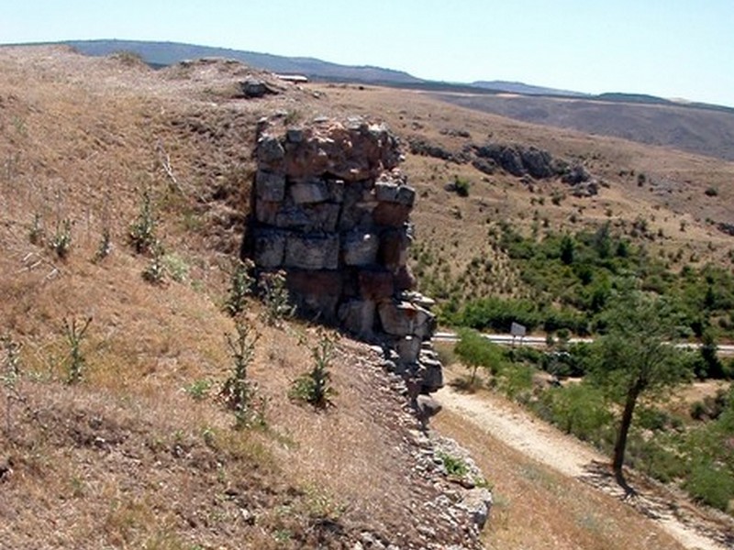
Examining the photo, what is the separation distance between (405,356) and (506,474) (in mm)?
3323

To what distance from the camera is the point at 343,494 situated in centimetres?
907

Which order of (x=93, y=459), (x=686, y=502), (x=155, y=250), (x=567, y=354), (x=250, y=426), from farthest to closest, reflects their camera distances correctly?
(x=567, y=354) > (x=686, y=502) > (x=155, y=250) > (x=250, y=426) > (x=93, y=459)

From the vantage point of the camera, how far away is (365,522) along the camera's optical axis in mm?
8828

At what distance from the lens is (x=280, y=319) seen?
14391 mm

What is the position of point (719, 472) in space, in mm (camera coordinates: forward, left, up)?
(24047, -9858, -5525)

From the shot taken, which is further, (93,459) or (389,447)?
(389,447)

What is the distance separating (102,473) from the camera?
8078mm

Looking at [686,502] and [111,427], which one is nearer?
[111,427]

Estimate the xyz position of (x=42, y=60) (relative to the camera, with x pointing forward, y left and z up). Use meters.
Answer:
(27.73, 10.45, 6.93)

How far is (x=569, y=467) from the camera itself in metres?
24.3

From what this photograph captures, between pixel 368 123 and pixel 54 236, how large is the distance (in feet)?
23.9

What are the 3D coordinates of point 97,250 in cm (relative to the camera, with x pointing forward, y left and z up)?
(1338, 419, 38)

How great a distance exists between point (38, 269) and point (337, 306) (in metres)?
5.87

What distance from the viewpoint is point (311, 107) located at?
1953 centimetres

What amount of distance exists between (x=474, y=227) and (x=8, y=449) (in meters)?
51.2

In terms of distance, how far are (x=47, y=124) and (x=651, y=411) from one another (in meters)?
18.7

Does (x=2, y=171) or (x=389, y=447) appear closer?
(x=389, y=447)

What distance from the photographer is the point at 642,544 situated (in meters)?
17.2

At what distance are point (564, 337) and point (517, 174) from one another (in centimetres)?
3307

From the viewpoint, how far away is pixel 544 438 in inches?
1039

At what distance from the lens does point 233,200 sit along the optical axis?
17.2 meters

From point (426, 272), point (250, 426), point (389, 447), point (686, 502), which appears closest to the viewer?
point (250, 426)
